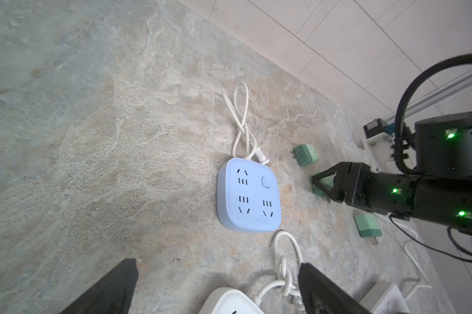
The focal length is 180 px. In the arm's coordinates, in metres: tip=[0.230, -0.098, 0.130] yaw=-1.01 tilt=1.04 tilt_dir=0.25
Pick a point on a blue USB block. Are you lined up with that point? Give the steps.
Blue USB block: pixel (248, 189)
Where the gripper would land if lowered vertically: (163, 270)
Gap right in the picture ≈ 0.100 m
Gap up in the picture ≈ 0.094 m
Picture right, in the arm's axes = (cos(yaw), sin(yaw)) = (cos(-1.01), sin(-1.01)) = (0.532, -0.847)
Picture up, in the arm's axes = (-sin(yaw), cos(yaw)) = (0.847, 0.532)
Move = gap right × picture right + gap up × picture up = 0.100 × (0.532, -0.847) + 0.094 × (0.847, 0.532) = (0.133, -0.035) m
New position = tip + move = (0.230, -0.098) + (0.133, -0.035) = (0.363, -0.133) m
Distance to move = √(0.133² + (-0.035)²) = 0.138 m
Lined up (within 0.02 m)? 0.138 ≥ 0.02, so no
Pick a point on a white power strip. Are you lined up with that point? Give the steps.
White power strip: pixel (227, 301)
Where the gripper would land if lowered vertically: (163, 270)
Gap right in the picture ≈ 0.064 m
Gap up in the picture ≈ -0.028 m
Picture right, in the arm's axes = (cos(yaw), sin(yaw)) = (cos(-1.01), sin(-1.01)) = (0.532, -0.847)
Picture up, in the arm's axes = (-sin(yaw), cos(yaw)) = (0.847, 0.532)
Move = gap right × picture right + gap up × picture up = 0.064 × (0.532, -0.847) + (-0.028) × (0.847, 0.532) = (0.010, -0.069) m
New position = tip + move = (0.230, -0.098) + (0.010, -0.069) = (0.240, -0.167) m
Distance to move = √(0.010² + (-0.069)²) = 0.070 m
Lined up (within 0.02 m)? 0.070 ≥ 0.02, so no
